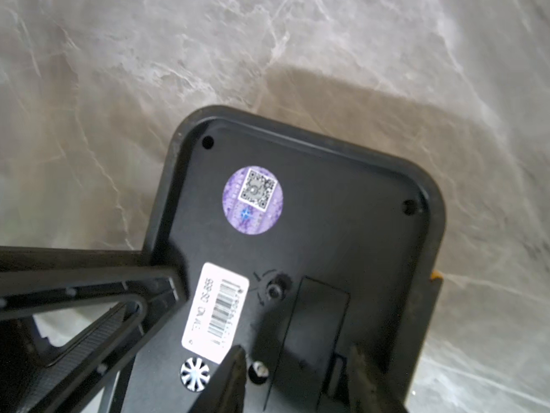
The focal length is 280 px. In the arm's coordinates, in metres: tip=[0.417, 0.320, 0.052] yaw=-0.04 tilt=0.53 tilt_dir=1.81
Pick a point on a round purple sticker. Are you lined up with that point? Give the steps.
Round purple sticker: pixel (251, 194)
Going straight down, the gripper lands at: (301, 349)
Gap right in the image ≈ -0.019 m
Gap up in the image ≈ 0.053 m
Image right, in the arm's axes = (cos(yaw), sin(yaw)) = (cos(-0.04), sin(-0.04)) = (0.999, -0.040)
Image up, in the arm's axes = (-sin(yaw), cos(yaw)) = (0.040, 0.999)
Move = gap right × image right + gap up × image up = -0.019 × (0.999, -0.040) + 0.053 × (0.040, 0.999) = (-0.017, 0.054) m
Goal = tip + move = (0.417, 0.320) + (-0.017, 0.054) = (0.400, 0.374) m
Distance to move = √((-0.017)² + 0.054²) = 0.057 m
Lined up (within 0.02 m)? 0.057 ≥ 0.02, so no
